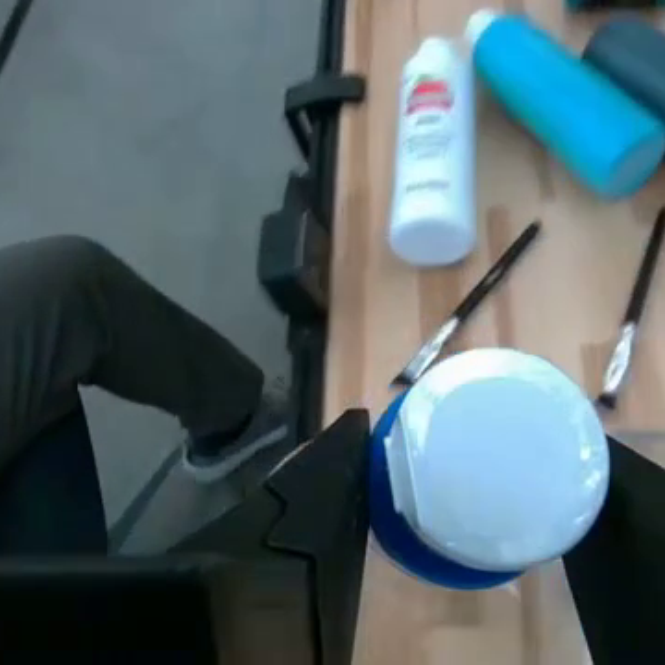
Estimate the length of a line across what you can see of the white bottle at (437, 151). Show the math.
Actual size ≈ 4.5 cm
Edges: (398, 151), (473, 151)
Apparent size = 473 − 398 = 75 px
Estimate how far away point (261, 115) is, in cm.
168.4
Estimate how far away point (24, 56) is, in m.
2.090
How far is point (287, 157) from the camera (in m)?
1.585
